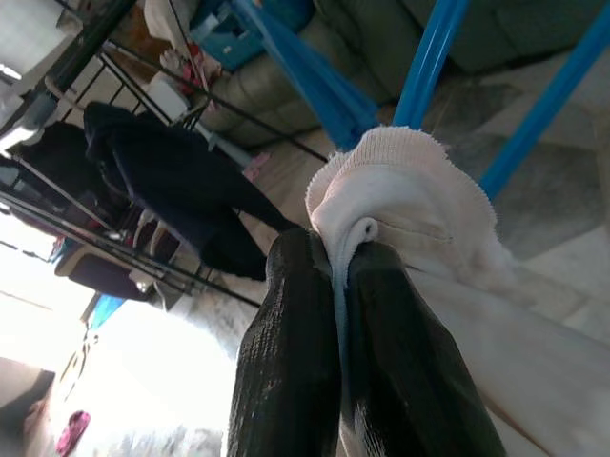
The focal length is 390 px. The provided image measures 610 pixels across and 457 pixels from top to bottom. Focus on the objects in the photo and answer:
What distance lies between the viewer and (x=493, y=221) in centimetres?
11.8

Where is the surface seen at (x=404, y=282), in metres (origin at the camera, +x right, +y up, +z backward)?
(0.017, -0.010, -0.069)

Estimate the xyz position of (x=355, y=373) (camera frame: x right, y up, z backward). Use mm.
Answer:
(8, -26, -67)

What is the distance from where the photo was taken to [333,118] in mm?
720

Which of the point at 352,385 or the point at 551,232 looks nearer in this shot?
the point at 352,385

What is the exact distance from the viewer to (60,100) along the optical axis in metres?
0.52

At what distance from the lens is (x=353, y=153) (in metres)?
0.10

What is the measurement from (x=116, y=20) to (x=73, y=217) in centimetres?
86.0

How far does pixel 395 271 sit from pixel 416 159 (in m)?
0.04

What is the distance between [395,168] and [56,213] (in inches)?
51.18

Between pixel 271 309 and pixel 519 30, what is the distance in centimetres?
113.8

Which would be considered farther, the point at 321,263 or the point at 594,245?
the point at 594,245

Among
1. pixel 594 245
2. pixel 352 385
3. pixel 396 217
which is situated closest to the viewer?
pixel 352 385

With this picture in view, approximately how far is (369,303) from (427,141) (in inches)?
2.08

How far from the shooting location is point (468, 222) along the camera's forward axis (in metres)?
0.11

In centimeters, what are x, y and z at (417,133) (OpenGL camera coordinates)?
(2.8, 2.4, -9.9)

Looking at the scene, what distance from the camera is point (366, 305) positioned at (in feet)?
0.22

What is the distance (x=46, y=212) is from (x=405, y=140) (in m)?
1.32

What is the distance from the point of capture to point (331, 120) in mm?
722

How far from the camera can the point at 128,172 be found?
51.4 centimetres

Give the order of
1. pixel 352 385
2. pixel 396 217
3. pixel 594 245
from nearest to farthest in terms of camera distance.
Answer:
pixel 352 385, pixel 396 217, pixel 594 245

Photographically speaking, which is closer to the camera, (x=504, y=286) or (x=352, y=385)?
(x=352, y=385)

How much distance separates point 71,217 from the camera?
4.010 feet
